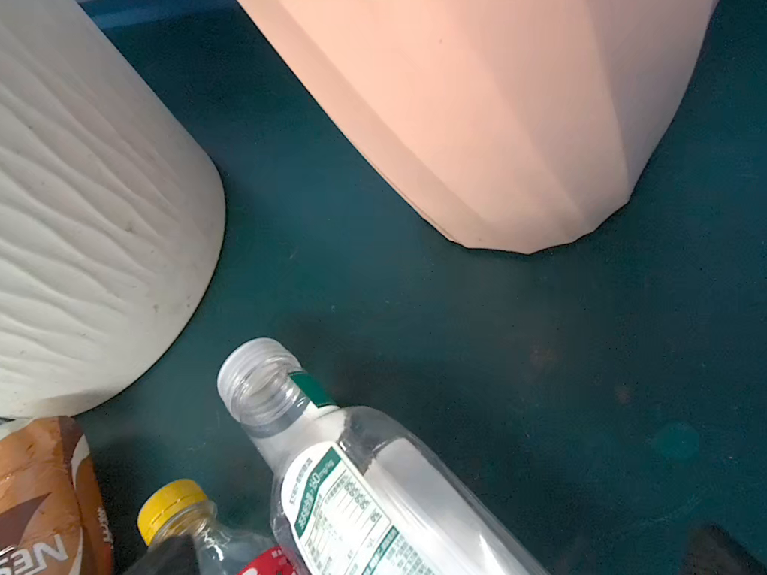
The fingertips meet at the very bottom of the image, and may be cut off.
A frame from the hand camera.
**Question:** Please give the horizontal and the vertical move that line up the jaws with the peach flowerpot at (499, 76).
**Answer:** 0.9 inches to the right, 2.7 inches up

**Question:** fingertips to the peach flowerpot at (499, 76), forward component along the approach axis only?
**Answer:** ~3.6 inches

